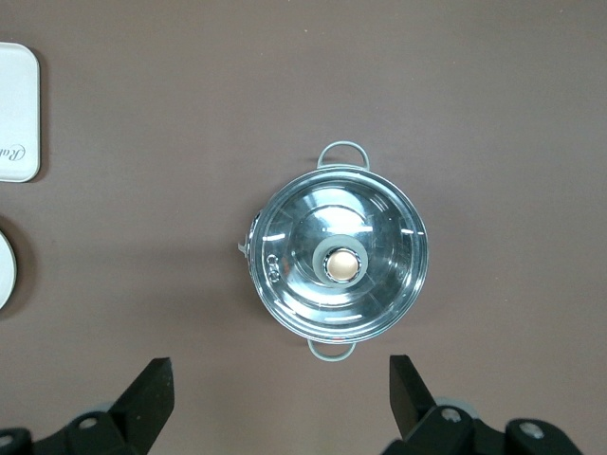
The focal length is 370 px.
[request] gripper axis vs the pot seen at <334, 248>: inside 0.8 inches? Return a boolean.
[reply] False
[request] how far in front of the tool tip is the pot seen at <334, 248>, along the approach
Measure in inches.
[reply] 11.3 inches
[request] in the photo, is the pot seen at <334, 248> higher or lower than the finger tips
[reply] Higher
